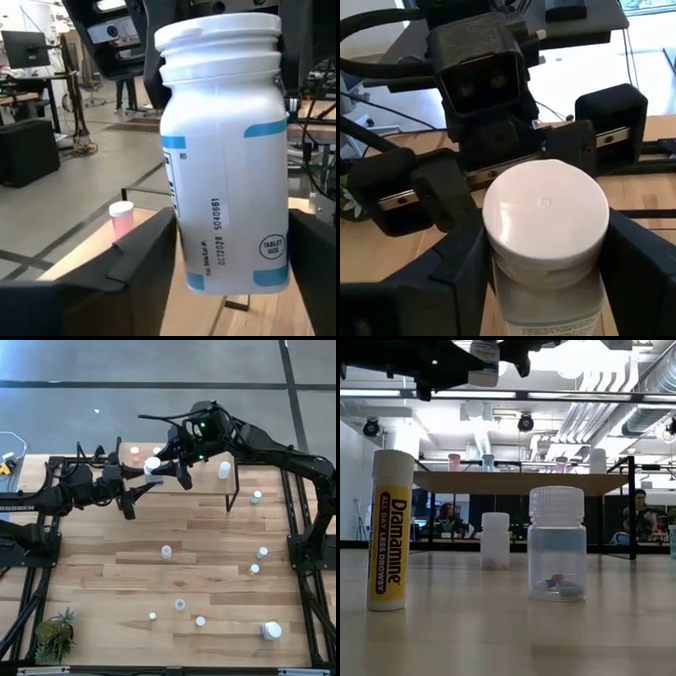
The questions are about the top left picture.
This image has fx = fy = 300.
To center the large white medicine bottle seen at (227, 148) on the tool axis, the gripper moves 0.5 centimeters to the left and 3.2 centimeters up.
